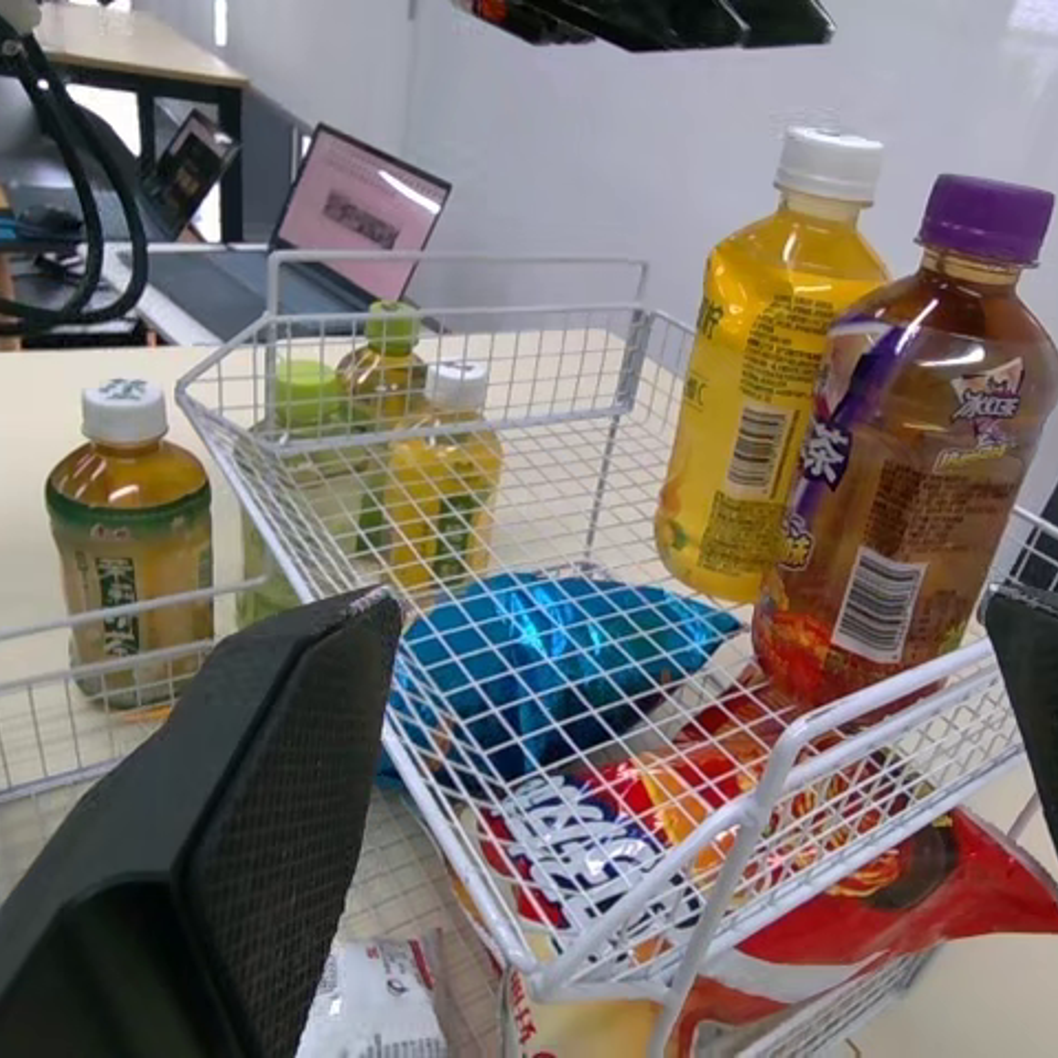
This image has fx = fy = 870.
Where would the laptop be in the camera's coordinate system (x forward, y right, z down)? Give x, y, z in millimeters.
(1274, -412, -508)

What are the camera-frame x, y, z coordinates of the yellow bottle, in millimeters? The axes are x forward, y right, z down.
(258, 48, -78)

